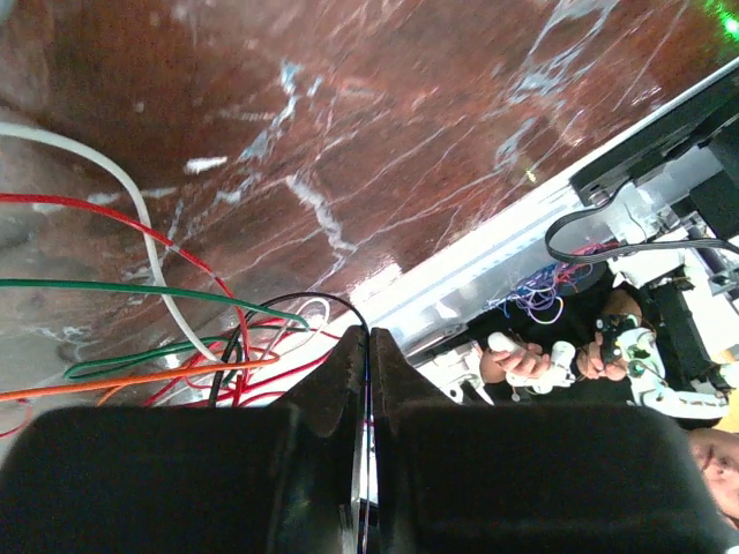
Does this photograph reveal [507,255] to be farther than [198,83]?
Yes

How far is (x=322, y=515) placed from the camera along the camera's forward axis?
5.4 cm

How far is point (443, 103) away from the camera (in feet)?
0.410

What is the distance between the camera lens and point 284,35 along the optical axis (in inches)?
3.15

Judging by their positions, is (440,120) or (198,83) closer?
(198,83)

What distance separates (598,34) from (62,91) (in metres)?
0.135

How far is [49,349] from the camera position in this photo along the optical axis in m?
0.148

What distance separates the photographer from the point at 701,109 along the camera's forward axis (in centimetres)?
22.5

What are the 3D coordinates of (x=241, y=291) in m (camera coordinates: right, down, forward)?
(-0.053, 0.005, 0.183)

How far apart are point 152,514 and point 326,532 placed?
3.4 cm

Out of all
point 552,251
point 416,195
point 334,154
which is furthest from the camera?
point 552,251

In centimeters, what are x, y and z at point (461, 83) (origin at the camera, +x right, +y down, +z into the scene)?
(2.4, -5.2, 12.0)

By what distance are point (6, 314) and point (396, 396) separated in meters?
0.107

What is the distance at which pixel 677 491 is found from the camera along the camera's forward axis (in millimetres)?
30

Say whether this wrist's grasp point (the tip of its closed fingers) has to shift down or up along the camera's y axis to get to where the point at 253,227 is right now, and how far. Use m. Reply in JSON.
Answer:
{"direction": "up", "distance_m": 0.034}

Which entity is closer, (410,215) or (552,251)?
(410,215)

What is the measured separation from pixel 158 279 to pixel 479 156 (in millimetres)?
120

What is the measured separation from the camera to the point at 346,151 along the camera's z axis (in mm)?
125

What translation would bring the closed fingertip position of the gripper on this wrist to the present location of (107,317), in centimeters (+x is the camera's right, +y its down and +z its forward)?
(-8.2, -0.5, 0.1)

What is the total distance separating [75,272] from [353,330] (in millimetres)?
76

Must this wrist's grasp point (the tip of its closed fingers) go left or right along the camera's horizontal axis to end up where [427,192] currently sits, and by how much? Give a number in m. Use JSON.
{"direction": "right", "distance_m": 0.027}

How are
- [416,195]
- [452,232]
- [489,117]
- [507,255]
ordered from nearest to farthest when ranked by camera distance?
[489,117]
[416,195]
[452,232]
[507,255]

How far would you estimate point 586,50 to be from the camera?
135 mm

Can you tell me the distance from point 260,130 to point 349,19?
0.100 feet

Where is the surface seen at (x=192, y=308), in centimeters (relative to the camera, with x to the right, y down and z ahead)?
(-6.9, 1.1, 17.2)

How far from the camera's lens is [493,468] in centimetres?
3.1

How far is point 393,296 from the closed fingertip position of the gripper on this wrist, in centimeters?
18.0
